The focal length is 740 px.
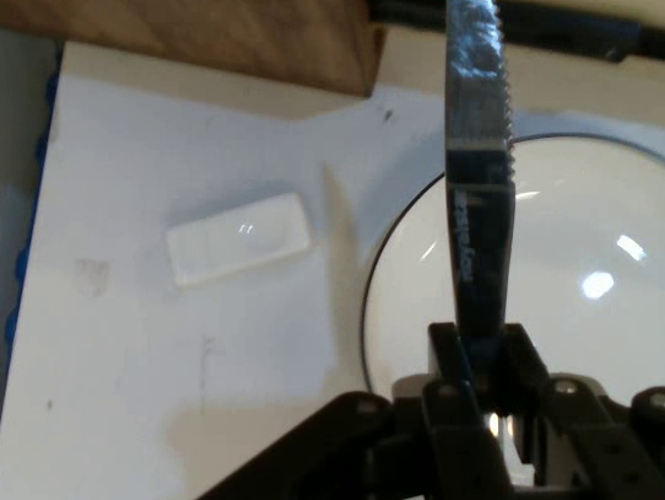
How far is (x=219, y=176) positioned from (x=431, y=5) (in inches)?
5.66

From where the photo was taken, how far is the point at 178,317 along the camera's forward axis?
39.2cm

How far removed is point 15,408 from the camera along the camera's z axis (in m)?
0.40

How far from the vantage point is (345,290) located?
381 millimetres

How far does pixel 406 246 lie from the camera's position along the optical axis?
35.7cm

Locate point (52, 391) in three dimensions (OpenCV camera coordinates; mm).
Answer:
(-148, 74, 398)

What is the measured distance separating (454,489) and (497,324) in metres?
0.07

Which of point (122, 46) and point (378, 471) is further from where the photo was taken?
point (122, 46)

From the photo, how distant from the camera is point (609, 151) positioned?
0.35 meters

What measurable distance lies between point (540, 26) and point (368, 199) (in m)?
0.12

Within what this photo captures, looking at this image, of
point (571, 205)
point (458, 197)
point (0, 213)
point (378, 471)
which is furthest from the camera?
point (0, 213)

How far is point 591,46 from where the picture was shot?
12.62 inches

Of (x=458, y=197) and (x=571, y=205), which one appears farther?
(x=571, y=205)

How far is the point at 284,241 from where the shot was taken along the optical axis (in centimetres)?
37.1

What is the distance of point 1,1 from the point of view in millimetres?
371

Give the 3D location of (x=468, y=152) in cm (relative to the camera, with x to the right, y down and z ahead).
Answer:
(2.8, -2.0, 15.4)

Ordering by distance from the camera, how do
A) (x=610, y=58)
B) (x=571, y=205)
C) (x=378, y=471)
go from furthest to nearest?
(x=571, y=205) → (x=610, y=58) → (x=378, y=471)

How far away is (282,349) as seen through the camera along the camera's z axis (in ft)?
1.26

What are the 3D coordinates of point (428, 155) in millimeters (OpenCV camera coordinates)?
(50, -49, 381)

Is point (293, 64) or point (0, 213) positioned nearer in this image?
point (293, 64)

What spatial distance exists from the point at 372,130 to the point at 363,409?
0.27m

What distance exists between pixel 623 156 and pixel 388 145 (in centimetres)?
11.4

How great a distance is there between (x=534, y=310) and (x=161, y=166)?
0.684 ft
